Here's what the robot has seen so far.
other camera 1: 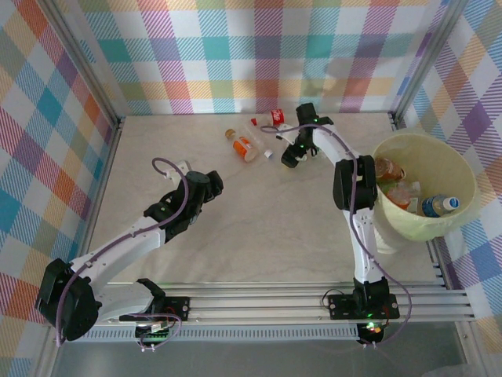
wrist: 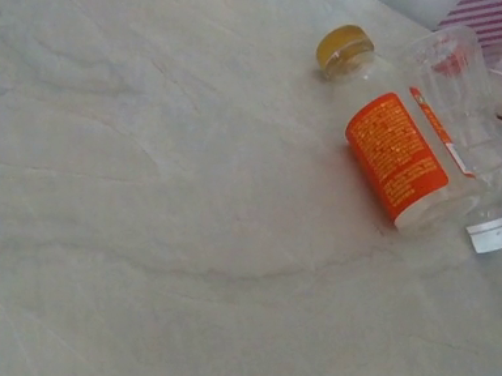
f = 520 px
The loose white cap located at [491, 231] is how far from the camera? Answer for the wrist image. 0.366 m
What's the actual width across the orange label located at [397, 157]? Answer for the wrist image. 0.045 m
